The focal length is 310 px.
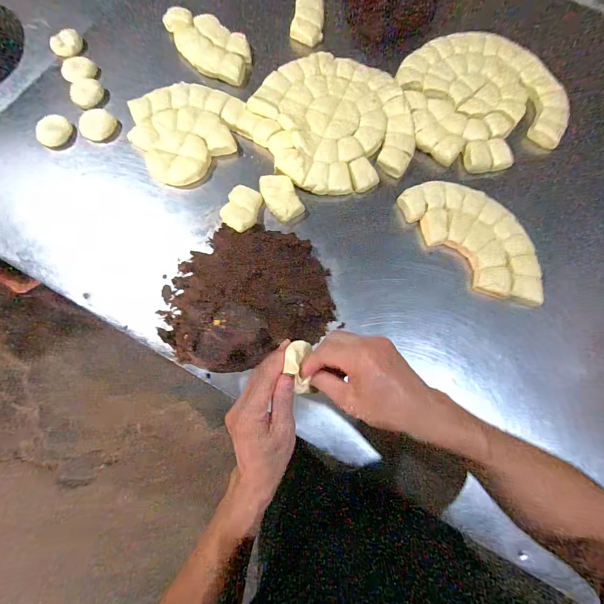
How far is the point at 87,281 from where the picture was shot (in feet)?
1.868

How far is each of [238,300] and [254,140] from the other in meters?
0.353

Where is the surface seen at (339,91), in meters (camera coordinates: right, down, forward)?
(0.078, -0.445, 0.660)

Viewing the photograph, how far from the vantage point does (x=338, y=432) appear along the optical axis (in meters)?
0.510

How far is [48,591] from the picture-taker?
1.724m

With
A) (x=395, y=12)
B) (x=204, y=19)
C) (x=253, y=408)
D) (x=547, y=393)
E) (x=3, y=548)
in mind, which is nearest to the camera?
(x=253, y=408)

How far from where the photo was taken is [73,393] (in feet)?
4.610

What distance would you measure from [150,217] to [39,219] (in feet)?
0.696

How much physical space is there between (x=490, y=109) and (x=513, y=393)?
58.3 cm

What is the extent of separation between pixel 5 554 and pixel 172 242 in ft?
7.216

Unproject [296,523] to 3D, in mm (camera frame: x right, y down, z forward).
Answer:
(-10, 417, 589)

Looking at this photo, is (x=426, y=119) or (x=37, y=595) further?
(x=37, y=595)

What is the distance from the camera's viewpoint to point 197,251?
1.899 ft

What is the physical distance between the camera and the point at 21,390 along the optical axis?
4.330 feet

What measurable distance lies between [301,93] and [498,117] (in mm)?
417

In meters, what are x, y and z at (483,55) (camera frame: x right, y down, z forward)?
(0.402, -0.545, 0.691)

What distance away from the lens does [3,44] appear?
73.3 cm

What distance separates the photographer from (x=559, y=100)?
66.0 centimetres

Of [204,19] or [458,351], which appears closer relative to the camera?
[458,351]

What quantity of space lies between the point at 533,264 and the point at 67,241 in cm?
86.5

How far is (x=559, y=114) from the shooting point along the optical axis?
65.4 cm

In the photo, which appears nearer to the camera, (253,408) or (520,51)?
(253,408)

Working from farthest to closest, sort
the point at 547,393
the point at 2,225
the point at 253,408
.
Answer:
the point at 2,225 → the point at 547,393 → the point at 253,408
